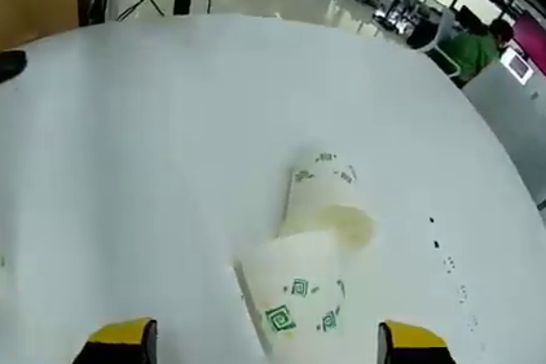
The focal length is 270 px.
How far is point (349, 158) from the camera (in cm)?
31.7
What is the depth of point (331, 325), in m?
0.15
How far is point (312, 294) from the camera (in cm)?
15.2
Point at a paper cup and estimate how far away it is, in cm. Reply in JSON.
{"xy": [322, 202], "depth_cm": 18.9}
